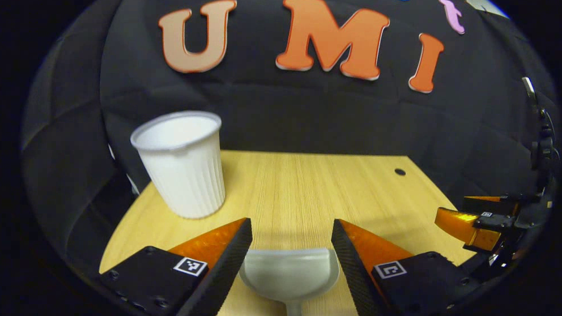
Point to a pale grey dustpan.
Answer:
(290, 281)

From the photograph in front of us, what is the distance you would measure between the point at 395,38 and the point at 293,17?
0.947 ft

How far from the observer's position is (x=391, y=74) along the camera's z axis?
0.384m

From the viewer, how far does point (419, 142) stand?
53.2 centimetres

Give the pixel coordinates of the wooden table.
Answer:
[303, 186]

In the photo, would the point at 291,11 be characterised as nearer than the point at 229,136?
Yes

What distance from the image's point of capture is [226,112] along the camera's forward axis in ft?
1.462

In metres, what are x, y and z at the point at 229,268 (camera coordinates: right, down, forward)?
(-0.029, 0.071, 0.081)

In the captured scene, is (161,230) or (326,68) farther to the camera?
(326,68)

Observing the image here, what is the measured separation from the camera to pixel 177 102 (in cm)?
41.0

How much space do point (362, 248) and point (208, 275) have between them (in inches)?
3.30

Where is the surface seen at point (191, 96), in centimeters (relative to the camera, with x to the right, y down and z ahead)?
(-23.6, -17.7, 40.7)

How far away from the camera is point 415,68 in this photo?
0.364 meters

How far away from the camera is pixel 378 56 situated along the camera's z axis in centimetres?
35.3

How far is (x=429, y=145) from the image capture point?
1.746 feet

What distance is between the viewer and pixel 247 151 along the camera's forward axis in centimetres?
52.1

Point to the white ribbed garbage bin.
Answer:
[181,166]

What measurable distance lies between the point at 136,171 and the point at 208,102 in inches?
15.88

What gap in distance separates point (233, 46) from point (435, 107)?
26.67 inches

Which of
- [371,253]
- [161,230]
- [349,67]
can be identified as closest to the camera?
[371,253]
